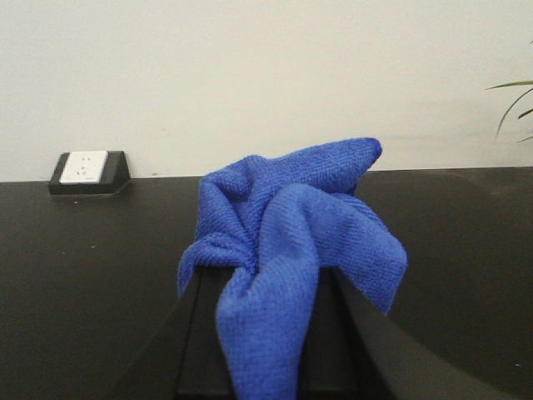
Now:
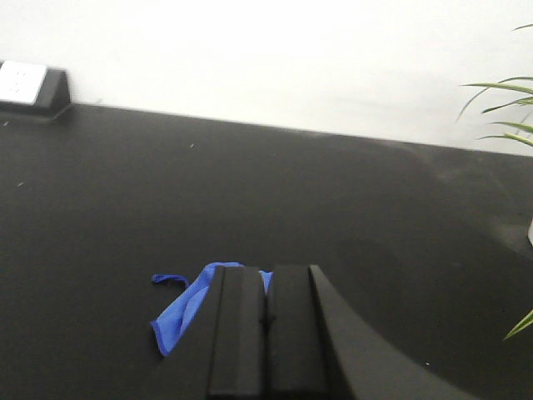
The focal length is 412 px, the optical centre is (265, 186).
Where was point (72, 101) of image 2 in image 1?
[131, 177]
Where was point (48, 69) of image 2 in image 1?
[108, 153]
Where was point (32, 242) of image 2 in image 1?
[108, 292]
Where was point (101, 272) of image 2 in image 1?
[172, 311]
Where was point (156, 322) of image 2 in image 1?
hidden
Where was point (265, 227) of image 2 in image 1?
hidden
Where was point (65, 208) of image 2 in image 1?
[134, 262]
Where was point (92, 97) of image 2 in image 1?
[148, 171]
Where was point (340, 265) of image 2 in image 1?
[404, 282]
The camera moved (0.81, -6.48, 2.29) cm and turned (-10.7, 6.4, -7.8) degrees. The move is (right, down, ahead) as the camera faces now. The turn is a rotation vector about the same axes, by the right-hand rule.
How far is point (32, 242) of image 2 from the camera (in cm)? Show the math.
Same point in image 1: (108, 292)
Lens distortion: small
Without the rotation = (108, 292) rotated by (10.7, -6.4, 7.8) degrees = (49, 191)
Disparity in y = 191 - 242 = -51 px
Pixels from centre = 191 - 186 = 5 px
Depth = (focal length * move down - pixels from centre * move ahead) / disparity = (412 * (-6.48) - 5 * 2.29) / (-51) = (-2669.76 - 11.45) / (-51) = -2681.21 / (-51) = 52.6 cm
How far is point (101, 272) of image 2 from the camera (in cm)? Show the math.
Same point in image 1: (172, 311)
Lens distortion: small
Without the rotation = (172, 311) rotated by (10.7, -6.4, 7.8) degrees = (115, 217)
Disparity in y = 217 - 272 = -55 px
Pixels from centre = 217 - 186 = 31 px
Depth = (focal length * move down - pixels from centre * move ahead) / disparity = (412 * (-6.48) - 31 * 2.29) / (-55) = (-2669.76 - 70.99) / (-55) = -2740.75 / (-55) = 49.8 cm
